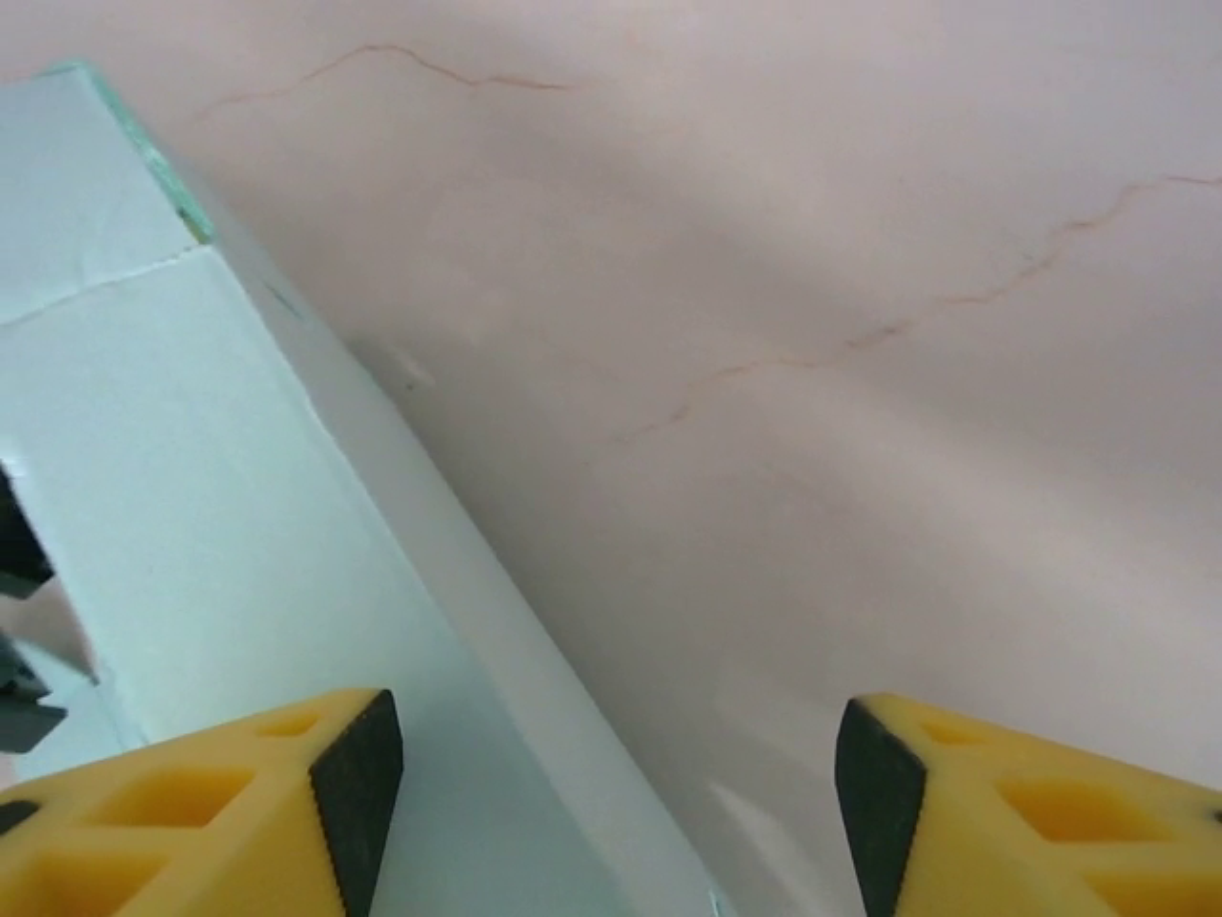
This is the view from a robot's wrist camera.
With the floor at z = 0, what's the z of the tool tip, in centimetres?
Approx. 12.3 centimetres

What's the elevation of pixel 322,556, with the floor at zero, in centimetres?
Approx. 11.9 centimetres

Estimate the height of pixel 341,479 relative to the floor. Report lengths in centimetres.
Approx. 11.7 centimetres

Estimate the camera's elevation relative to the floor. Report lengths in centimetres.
Approx. 21.8 centimetres

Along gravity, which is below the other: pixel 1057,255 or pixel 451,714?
Pixel 1057,255

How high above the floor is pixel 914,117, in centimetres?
Approx. 0.0 centimetres

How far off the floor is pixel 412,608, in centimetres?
Approx. 11.8 centimetres

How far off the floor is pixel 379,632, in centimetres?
Approx. 12.0 centimetres

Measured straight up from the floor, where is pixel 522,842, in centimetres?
Approx. 12.1 centimetres

